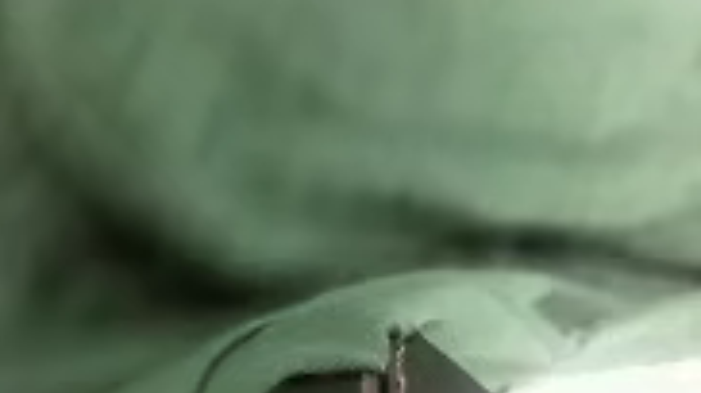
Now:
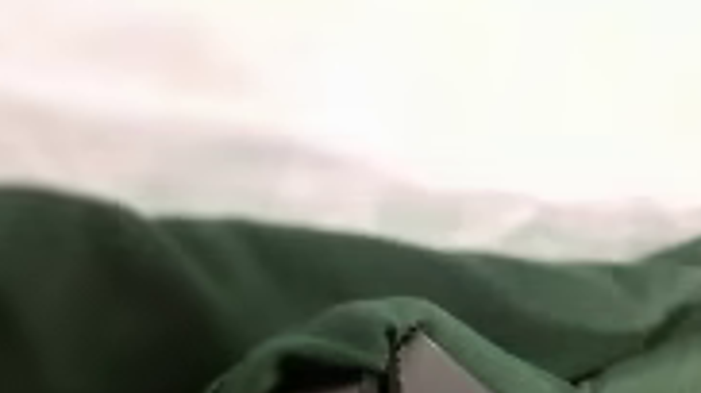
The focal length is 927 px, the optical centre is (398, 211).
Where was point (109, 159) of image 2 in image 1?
out of view
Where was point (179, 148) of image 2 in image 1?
out of view
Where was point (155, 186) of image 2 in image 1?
out of view
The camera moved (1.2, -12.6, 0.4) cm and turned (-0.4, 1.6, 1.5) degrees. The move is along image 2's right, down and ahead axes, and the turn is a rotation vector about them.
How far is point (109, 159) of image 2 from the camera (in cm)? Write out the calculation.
In image 1: out of view, so can't triangulate
Estimated depth ≈ 20.1 cm
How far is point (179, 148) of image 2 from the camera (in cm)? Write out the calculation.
In image 1: out of view, so can't triangulate
Estimated depth ≈ 21.4 cm
